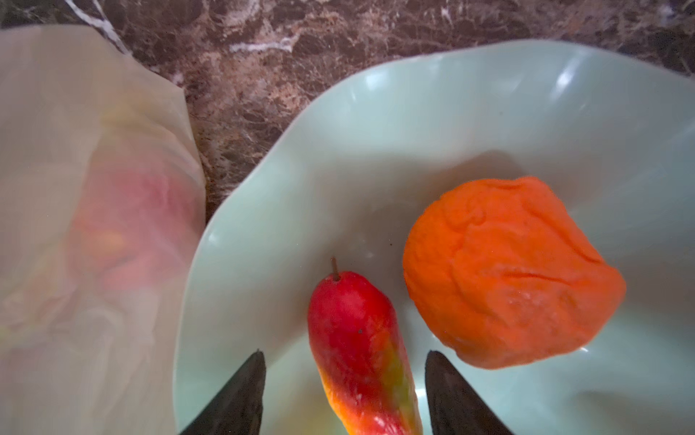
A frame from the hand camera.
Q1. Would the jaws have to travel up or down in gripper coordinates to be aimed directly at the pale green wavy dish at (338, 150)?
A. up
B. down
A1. A

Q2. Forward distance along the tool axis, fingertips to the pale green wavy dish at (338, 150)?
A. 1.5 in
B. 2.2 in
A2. A

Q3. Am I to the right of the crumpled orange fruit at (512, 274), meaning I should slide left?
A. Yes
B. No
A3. B

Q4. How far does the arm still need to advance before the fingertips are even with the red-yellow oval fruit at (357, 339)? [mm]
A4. 6 mm.

